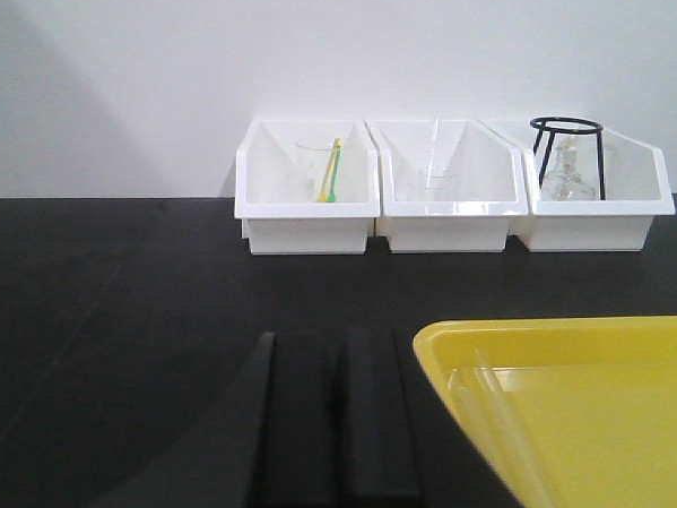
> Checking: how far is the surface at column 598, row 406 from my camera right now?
39.4cm
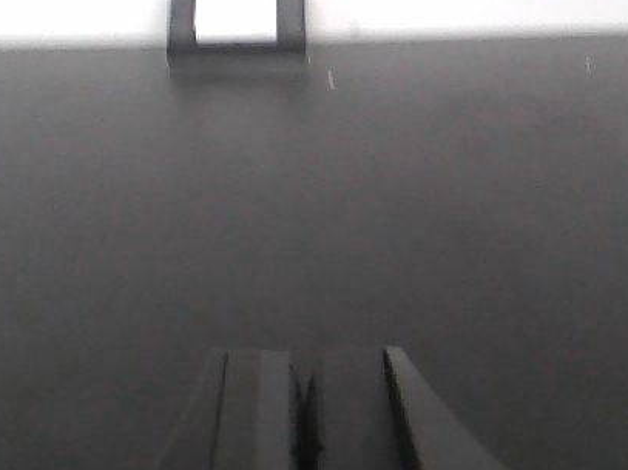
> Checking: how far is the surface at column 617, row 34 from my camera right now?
83.1cm
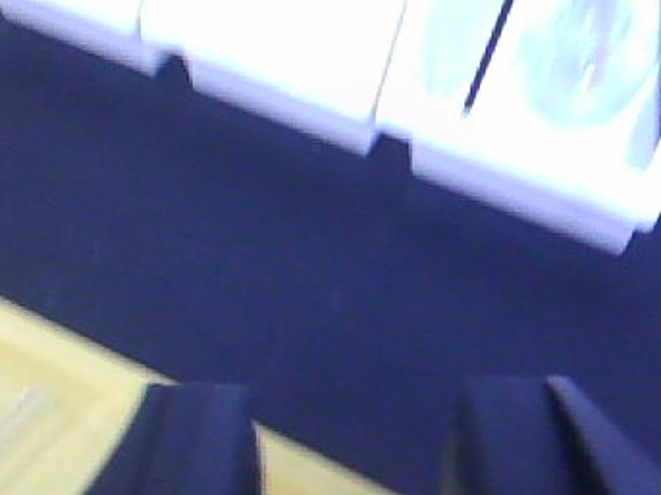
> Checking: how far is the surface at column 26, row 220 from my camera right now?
55.0cm
